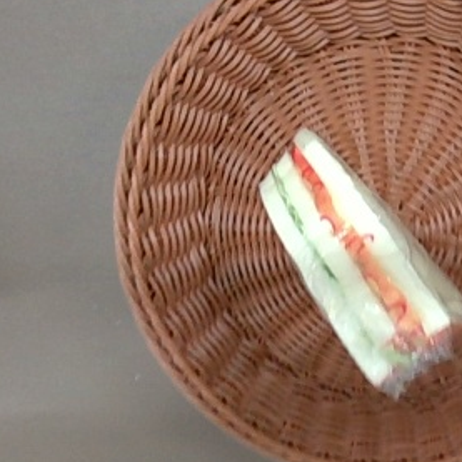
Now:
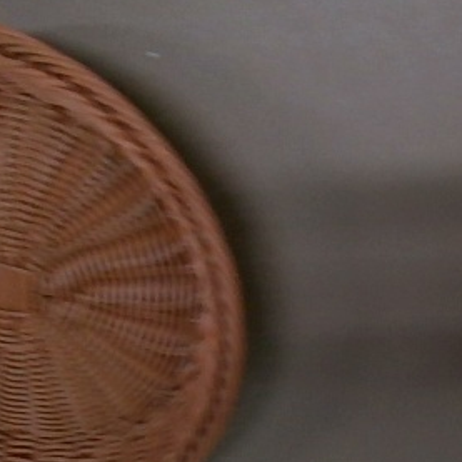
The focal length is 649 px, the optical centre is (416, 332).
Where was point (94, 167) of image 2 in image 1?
out of view
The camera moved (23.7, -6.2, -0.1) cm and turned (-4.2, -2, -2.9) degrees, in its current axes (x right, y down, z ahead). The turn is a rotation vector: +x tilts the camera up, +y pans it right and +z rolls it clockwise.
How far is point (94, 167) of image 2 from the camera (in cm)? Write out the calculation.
Same point in image 1: out of view, so can't triangulate
Estimated depth ≈ 35.6 cm
